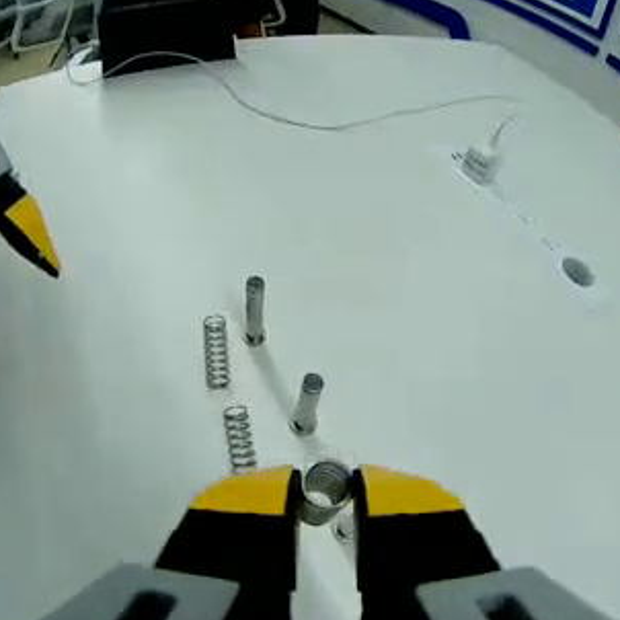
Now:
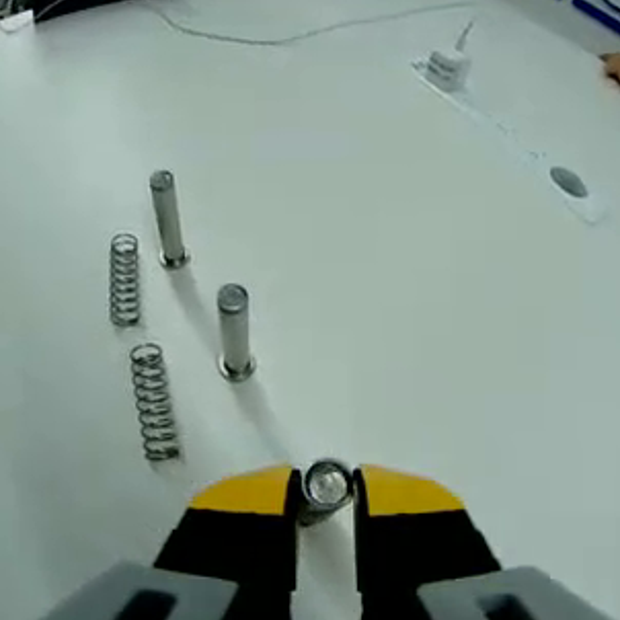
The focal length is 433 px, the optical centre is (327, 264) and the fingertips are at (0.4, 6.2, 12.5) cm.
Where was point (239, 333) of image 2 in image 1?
[311, 405]
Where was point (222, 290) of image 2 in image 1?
[306, 378]
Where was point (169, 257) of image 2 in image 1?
[251, 336]
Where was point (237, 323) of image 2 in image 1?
[312, 399]
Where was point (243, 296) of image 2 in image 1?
[320, 383]
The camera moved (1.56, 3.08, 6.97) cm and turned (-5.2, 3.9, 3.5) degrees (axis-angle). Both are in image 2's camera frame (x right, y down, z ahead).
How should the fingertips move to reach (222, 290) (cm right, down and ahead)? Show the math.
In image 1: (306, 378)
Lens distortion: small
Corrected for the turn = (306, 378) rotated by (5.2, -3.9, -3.5) degrees = (283, 339)
Disparity in x = 283 - 222 = 61 px
Pixels from centre = 283 - 327 = -44 px
Depth = (focal length * move right - pixels from centre * move ahead) / disparity = (433 * 1.56 - (-44) * 6.97) / 61 = (675.48 - (-306.68)) / 61 = 982.16 / 61 = 16.1 cm
Right of the camera = (x - centre x) * depth / focal length = (222 - 327) * 16.1 / 433 = -3.9 cm
Down from the camera = (y - centre y) * depth / focal length = (290 - 264) * 16.1 / 433 = 1.0 cm
From the fingertips = (right, down, depth) - fingertips = (-3.9, 1.0, 16.1) - (0.4, 6.2, 12.5) = (-4.3, -5.2, 3.6) cm
Would the fingertips close on that exact spot? no
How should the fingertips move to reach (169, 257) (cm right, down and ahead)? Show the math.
In image 1: (251, 336)
Lens distortion: too large to triangulate
Depth ≈ 22.1 cm
Right of the camera ≈ -8.5 cm
Down from the camera ≈ -0.4 cm
From the fingertips = (right, down, depth) - fingertips = (-8.5, -0.4, 22.1) - (0.4, 6.2, 12.5) = (-8.9, -6.6, 9.6) cm
Would the fingertips close on that exact spot? no
